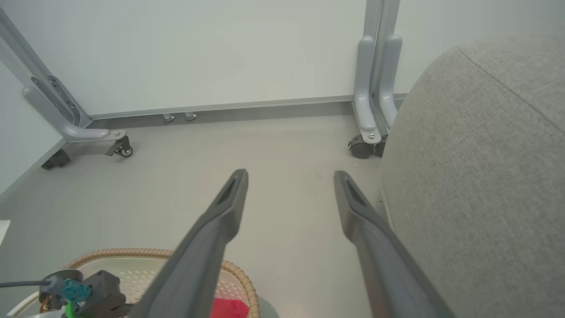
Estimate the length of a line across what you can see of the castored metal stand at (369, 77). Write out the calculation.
Real size: about 10.6 cm
Opposite edges: (355, 76), (394, 80)
Apparent size = sqrt((394 - 355)^2 + (80 - 76)^2) = 39 px
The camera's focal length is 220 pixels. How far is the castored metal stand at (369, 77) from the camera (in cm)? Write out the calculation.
Distance from the camera = focal length * real size / apparent size = 220 * 10.6 / 39 = 59.8 cm
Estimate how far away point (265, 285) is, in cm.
38.1
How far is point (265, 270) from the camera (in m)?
0.399
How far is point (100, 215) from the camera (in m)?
0.542
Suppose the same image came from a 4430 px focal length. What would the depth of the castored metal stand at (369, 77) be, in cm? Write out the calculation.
Distance from the camera = focal length * real size / apparent size = 4430 * 10.6 / 39 = 1204.1 cm
